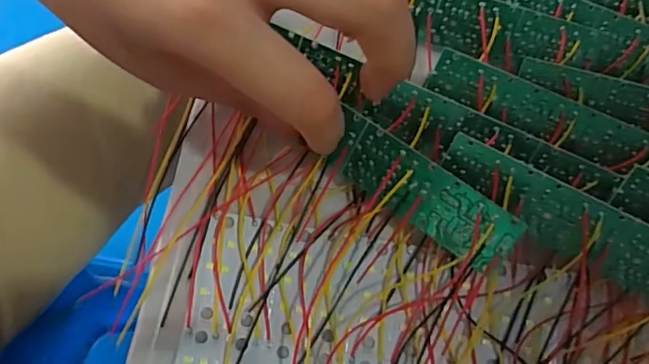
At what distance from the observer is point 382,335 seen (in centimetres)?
21.1

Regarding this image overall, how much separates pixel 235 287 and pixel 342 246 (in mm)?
46

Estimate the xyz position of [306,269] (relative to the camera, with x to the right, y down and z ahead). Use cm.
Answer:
(-0.7, 3.5, 21.8)

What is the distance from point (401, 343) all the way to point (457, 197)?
0.061 meters

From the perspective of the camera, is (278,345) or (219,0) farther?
(278,345)

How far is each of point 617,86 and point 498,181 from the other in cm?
7.0

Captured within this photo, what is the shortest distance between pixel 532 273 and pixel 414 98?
8.5cm

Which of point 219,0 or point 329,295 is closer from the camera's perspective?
point 219,0

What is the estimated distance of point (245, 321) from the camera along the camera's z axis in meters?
0.212

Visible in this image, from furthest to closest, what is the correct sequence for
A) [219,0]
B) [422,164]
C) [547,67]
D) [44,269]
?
[44,269] → [547,67] → [422,164] → [219,0]

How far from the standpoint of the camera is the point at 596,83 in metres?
0.223

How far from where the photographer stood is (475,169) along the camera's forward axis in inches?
8.15

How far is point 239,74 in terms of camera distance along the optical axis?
0.162 m

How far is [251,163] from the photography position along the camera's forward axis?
9.14 inches

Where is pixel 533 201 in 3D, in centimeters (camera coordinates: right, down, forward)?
(7.9, 0.8, 20.4)

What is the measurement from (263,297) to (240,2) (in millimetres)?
114

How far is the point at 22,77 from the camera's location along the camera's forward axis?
45.3 cm

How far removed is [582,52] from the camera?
230 mm

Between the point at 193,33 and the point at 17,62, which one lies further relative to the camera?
the point at 17,62

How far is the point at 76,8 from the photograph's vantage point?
0.583ft

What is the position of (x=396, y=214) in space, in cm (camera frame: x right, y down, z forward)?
(2.9, 1.3, 21.3)

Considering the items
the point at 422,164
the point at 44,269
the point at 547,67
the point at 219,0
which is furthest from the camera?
the point at 44,269

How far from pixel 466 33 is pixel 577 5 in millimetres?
49
